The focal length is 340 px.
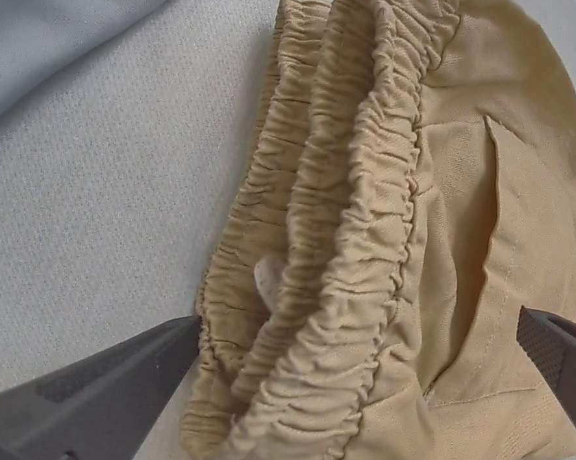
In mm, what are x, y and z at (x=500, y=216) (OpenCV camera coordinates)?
(77, -2, 108)

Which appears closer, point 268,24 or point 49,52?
point 49,52

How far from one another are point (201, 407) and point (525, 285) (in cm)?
12.7

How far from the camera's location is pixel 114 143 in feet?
0.32

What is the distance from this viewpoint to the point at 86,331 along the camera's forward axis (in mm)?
98

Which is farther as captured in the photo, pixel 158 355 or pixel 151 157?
pixel 151 157

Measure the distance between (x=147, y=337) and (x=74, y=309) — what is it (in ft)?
0.10

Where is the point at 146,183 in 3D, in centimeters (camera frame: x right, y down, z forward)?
(-4.4, -1.3, 10.2)

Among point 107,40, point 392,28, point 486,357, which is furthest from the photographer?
point 486,357

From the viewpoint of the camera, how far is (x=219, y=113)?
108mm

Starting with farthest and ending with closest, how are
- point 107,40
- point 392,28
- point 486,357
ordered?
point 486,357, point 107,40, point 392,28

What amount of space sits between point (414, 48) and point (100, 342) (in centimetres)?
12.4

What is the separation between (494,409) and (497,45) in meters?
0.16

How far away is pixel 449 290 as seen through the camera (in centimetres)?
10.0

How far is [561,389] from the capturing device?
2.62 inches

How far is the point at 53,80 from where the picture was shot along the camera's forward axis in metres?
0.09

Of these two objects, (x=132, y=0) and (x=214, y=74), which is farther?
(x=214, y=74)

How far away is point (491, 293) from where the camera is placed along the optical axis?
106 millimetres

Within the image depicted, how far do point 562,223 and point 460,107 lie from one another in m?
0.11

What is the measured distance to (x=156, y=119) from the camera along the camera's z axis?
101mm

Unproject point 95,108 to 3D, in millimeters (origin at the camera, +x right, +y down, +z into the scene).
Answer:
(-61, -34, 94)

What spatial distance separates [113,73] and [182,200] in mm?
46

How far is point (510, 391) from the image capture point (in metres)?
0.14
